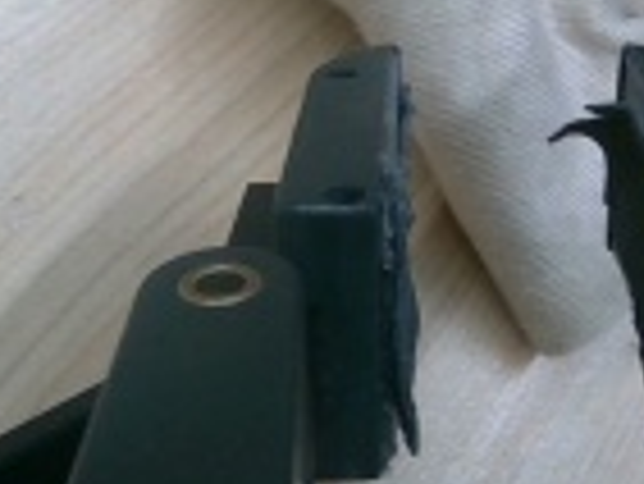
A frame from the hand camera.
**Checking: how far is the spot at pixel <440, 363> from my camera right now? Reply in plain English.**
In this image, the depth of the spot at pixel <440, 363> is roughly 132 mm.

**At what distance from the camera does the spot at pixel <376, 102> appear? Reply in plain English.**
In this image, the depth of the spot at pixel <376, 102> is roughly 90 mm.

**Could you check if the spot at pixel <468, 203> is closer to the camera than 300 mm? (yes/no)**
Yes

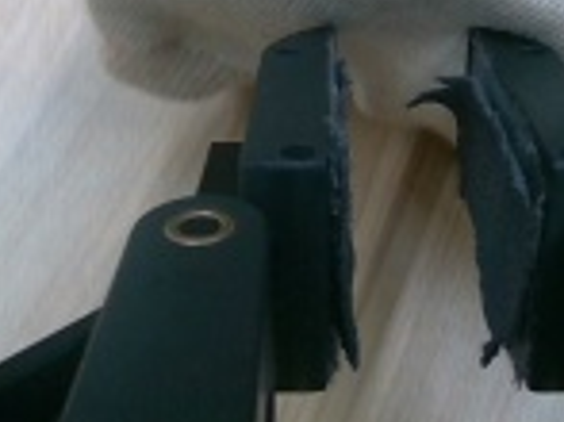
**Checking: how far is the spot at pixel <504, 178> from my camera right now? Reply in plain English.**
In this image, the depth of the spot at pixel <504, 178> is roughly 82 mm.

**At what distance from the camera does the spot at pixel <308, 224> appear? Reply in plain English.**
In this image, the depth of the spot at pixel <308, 224> is roughly 76 mm.

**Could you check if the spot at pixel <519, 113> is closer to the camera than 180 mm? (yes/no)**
Yes

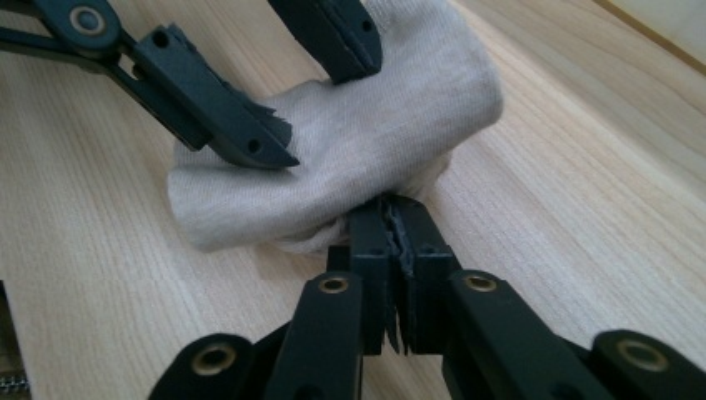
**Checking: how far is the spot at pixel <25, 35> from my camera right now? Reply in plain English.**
In this image, the depth of the spot at pixel <25, 35> is roughly 65 mm.

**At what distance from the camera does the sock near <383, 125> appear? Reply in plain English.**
In this image, the depth of the sock near <383, 125> is roughly 85 mm.

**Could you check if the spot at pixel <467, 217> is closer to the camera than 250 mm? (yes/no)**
Yes

